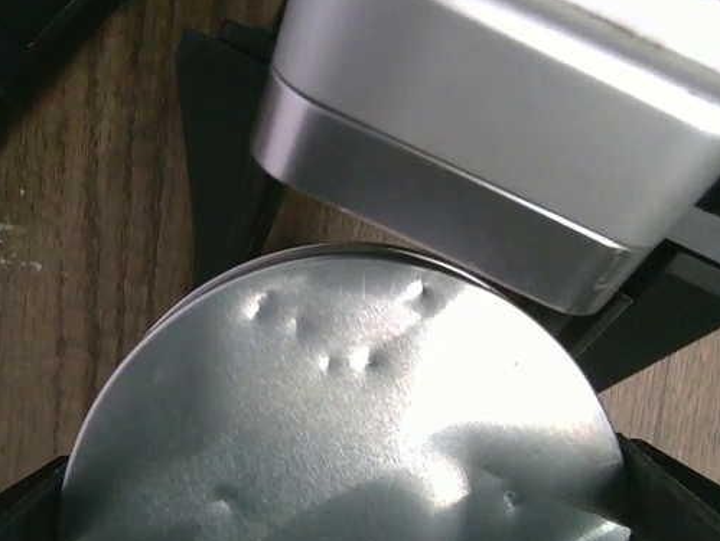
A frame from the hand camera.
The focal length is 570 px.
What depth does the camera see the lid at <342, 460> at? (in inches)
roughly 3.1in
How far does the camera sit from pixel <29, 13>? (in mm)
roughly 136mm
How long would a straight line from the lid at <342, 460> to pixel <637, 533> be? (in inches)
roughly 1.8in
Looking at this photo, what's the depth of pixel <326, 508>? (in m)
roughly 0.077m
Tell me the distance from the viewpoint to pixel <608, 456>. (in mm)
roughly 80mm
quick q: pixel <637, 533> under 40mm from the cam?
no
